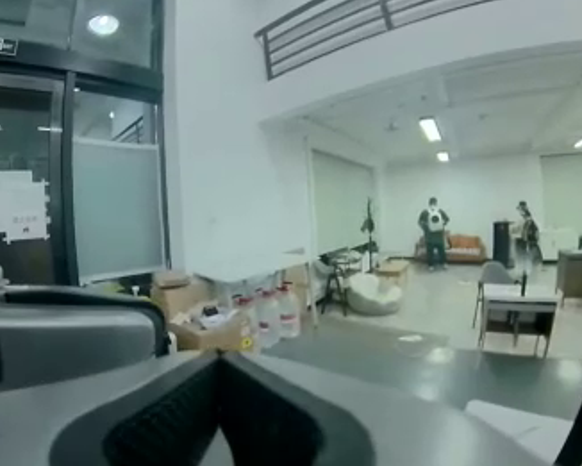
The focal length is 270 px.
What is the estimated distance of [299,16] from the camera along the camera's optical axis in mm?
2794

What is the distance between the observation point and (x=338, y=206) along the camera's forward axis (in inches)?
206.03

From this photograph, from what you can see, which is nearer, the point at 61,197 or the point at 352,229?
the point at 61,197

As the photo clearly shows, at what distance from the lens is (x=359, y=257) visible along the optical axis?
5.028 m

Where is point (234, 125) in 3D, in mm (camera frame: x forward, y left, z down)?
(2802, 595, -1200)

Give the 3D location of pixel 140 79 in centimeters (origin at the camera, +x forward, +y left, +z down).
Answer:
(206.0, 139.2, -149.7)

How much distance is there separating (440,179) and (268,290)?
596.5cm

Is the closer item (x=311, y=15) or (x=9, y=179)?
(x=9, y=179)

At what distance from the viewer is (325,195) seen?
4799mm

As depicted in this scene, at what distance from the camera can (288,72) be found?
2.807m

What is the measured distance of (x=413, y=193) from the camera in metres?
6.971

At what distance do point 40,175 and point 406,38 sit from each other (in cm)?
334.8

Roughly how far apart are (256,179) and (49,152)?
2.184 meters

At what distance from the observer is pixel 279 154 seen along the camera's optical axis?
11.426 ft

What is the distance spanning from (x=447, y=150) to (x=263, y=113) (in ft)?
15.332

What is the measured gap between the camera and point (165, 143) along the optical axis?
2320 millimetres

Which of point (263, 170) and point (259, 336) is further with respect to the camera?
point (263, 170)

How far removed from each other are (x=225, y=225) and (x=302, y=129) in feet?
6.989

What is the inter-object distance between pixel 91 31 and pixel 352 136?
14.964 feet

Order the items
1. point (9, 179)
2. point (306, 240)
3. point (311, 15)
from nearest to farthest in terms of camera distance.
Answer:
1. point (9, 179)
2. point (311, 15)
3. point (306, 240)

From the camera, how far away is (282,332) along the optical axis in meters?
2.603

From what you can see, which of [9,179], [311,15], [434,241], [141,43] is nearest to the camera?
[9,179]

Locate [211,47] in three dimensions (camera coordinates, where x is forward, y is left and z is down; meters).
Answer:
(2.490, 0.794, -2.071)
